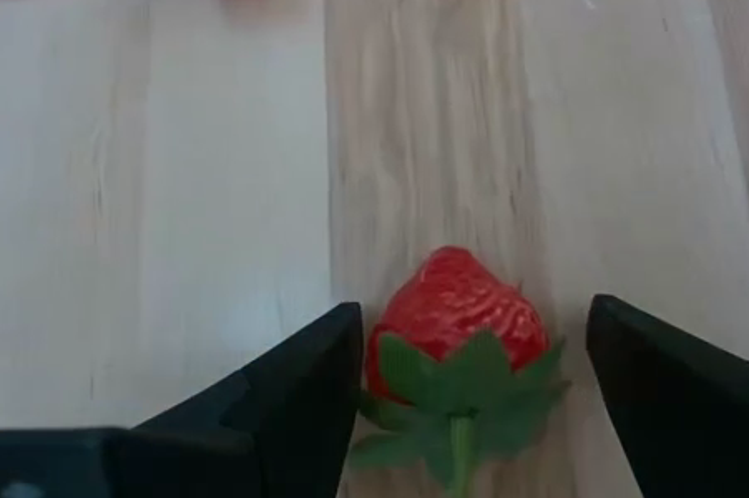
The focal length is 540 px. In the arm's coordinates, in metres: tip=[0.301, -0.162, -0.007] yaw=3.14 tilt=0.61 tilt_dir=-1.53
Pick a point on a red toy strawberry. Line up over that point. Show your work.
Red toy strawberry: at (452, 324)
Going straight down, the gripper lands at: (473, 323)
Offset right in the picture: about -0.005 m
Offset up in the picture: about -0.002 m
Picture right, in the arm's axes = (cos(yaw), sin(yaw)) = (cos(3.14), sin(3.14)) = (-1.000, 0.002)
Picture up, in the arm's axes = (-sin(yaw), cos(yaw)) = (-0.002, -1.000)
Move = offset right * picture right + offset up * picture up = -0.005 * (-1.000, 0.002) + (-0.002) * (-0.002, -1.000) = (0.005, 0.002) m
New position = tip + move = (0.301, -0.162) + (0.005, 0.002) = (0.306, -0.160) m
Distance to move = sqrt(0.005^2 + 0.002^2) = 0.005 m
Already lined up (within 0.02 m)? 0.005 < 0.02, so yes
